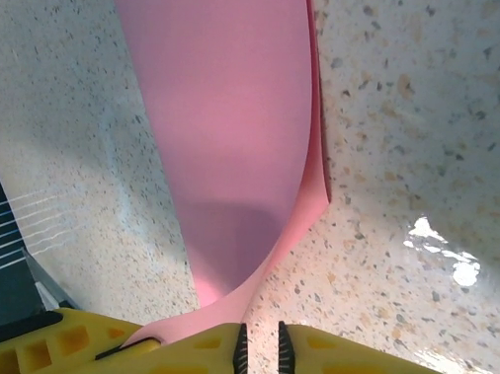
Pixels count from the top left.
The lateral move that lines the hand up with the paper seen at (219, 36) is 14 millimetres left.
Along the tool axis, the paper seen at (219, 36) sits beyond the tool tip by 72 millimetres.
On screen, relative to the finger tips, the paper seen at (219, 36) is higher.
